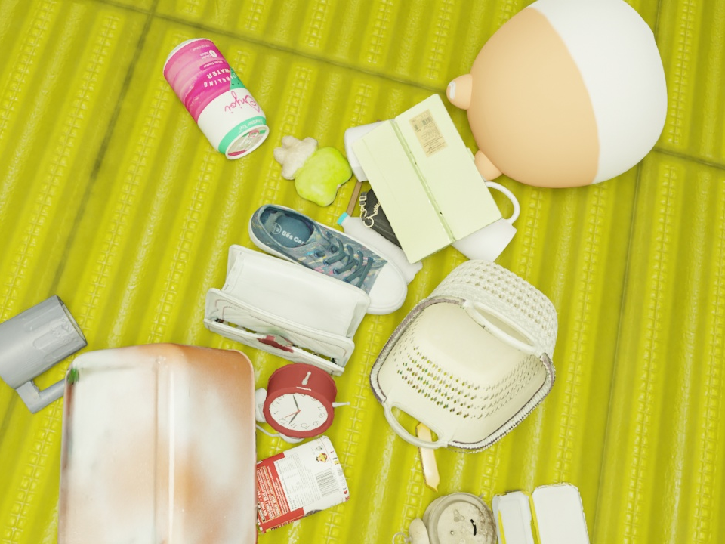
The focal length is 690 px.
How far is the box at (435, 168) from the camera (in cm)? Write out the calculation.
Edge pixels: (394, 117), (457, 241)
Real size ≈ 18.1 cm
Size in pixels = √((457 − 394)² + (241 − 117)²) = 139 px
Distance = focal length × real size / size in pixels = 690 × 18.1 / 139 = 89.8 cm
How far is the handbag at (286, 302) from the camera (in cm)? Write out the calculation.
Edge pixels: (206, 294), (354, 346)
Real size ≈ 20.5 cm
Size in pixels = √((354 − 206)² + (346 − 294)²) = 157 px
Distance = focal length × real size / size in pixels = 690 × 20.5 / 157 = 90.1 cm
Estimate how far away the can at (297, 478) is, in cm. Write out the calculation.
Edge pixels: (257, 511), (345, 477)
Real size ≈ 11.9 cm
Size in pixels = √((345 − 257)² + (511 − 477)²) = 94 px
Distance = focal length × real size / size in pixels = 690 × 11.9 / 94 = 87.4 cm
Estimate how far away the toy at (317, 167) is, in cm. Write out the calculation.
Edge pixels: (274, 148), (336, 194)
Real size ≈ 11.3 cm
Size in pixels = √((336 − 274)² + (194 − 148)²) = 77 px
Distance = focal length × real size / size in pixels = 690 × 11.3 / 77 = 101.3 cm
